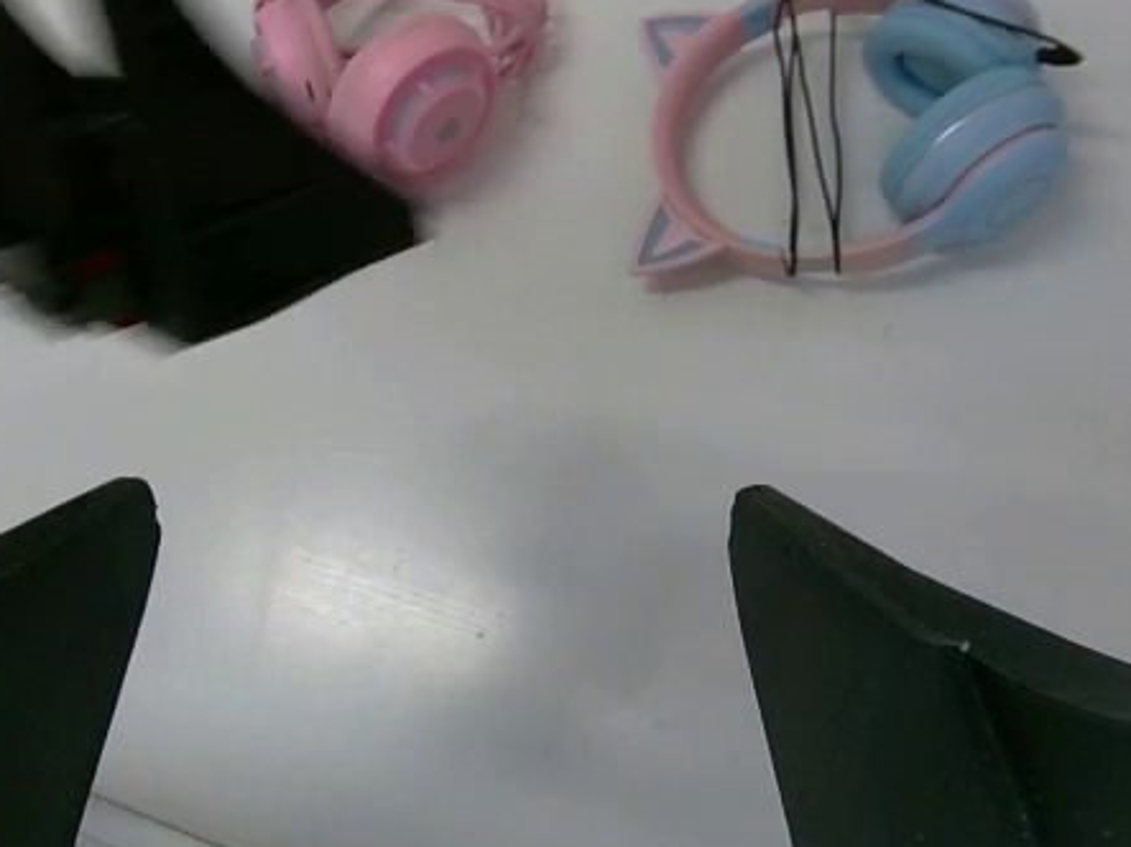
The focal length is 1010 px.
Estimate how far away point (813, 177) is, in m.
0.561
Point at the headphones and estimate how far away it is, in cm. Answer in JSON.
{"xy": [407, 103], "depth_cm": 55.4}
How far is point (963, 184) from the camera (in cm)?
46.7
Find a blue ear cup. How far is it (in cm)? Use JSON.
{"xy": [979, 159], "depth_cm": 46.1}
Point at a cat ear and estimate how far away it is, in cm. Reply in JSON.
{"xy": [667, 248], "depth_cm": 56.7}
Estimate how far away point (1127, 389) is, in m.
0.473
